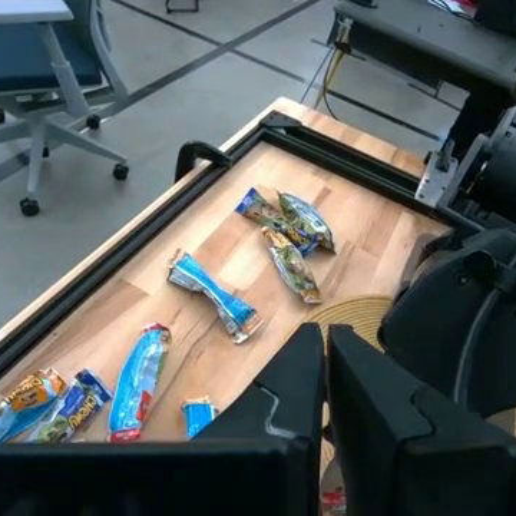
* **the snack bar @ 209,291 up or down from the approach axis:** Down.
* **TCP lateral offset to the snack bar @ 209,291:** Left by 9.3 cm.
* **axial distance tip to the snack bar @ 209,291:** 38.3 cm.
